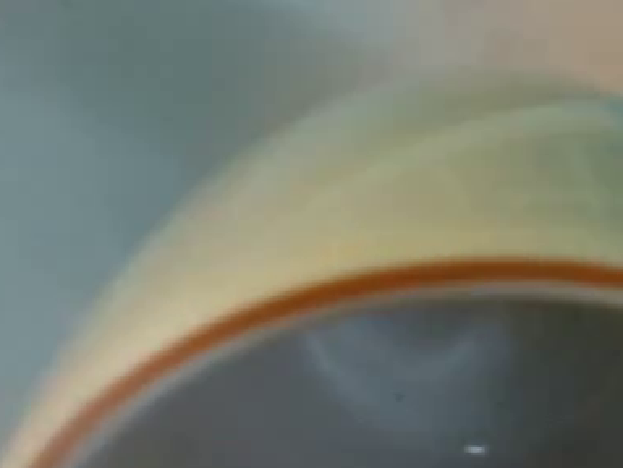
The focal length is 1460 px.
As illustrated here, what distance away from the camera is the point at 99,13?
22.3 cm

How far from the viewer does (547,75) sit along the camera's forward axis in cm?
21.1

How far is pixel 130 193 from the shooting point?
229 millimetres

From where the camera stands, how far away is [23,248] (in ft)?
0.77

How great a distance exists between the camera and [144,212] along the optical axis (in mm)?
229

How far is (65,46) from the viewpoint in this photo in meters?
0.23

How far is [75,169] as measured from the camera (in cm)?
23.0

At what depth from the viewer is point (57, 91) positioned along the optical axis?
0.744 ft

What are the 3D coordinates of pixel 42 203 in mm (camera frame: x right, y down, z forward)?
(-42, -5, 232)

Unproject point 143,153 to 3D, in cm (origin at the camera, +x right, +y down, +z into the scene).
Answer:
(-2.6, -1.3, 22.7)

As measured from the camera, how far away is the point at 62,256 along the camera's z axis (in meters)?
0.23
